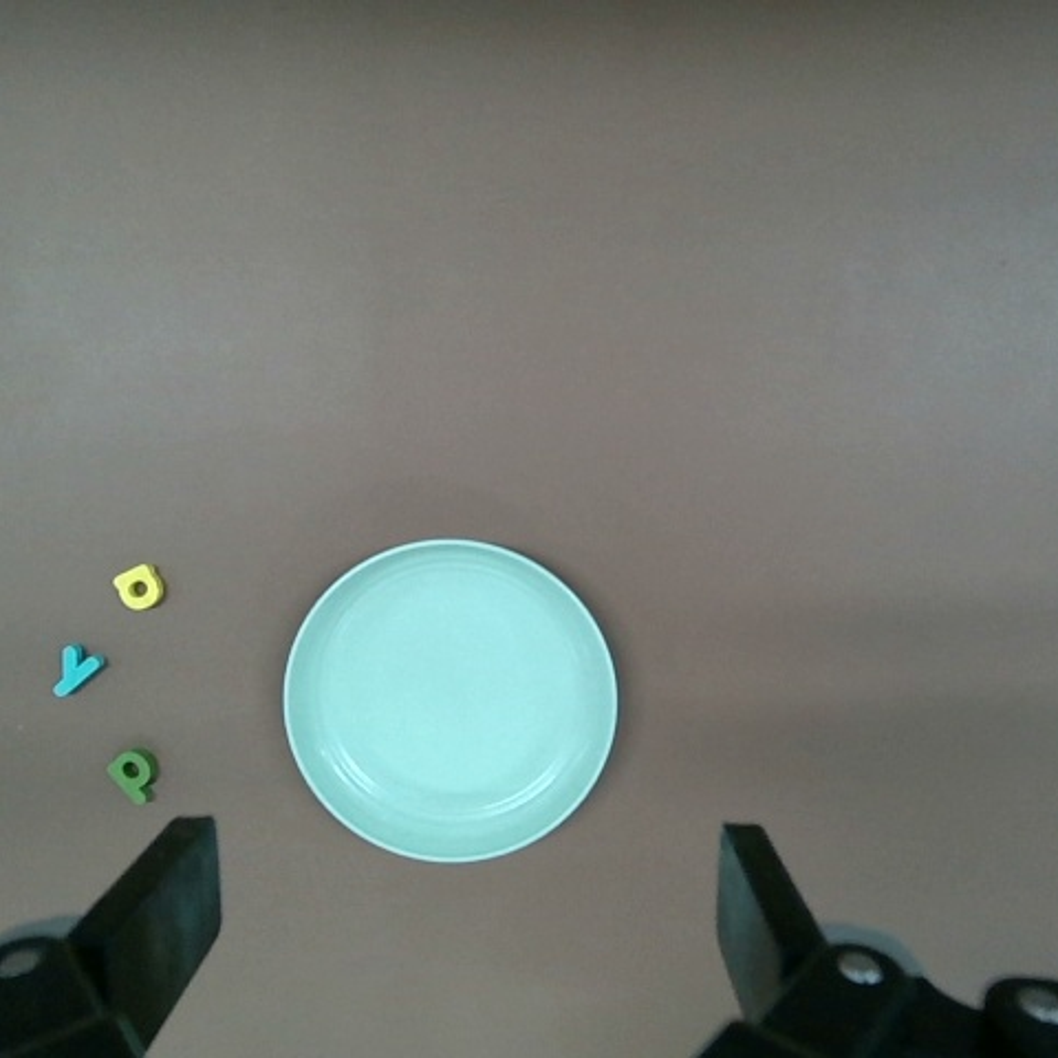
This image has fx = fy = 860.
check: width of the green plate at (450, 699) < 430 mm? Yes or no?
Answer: yes
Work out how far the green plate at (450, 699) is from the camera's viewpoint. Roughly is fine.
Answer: 528 mm
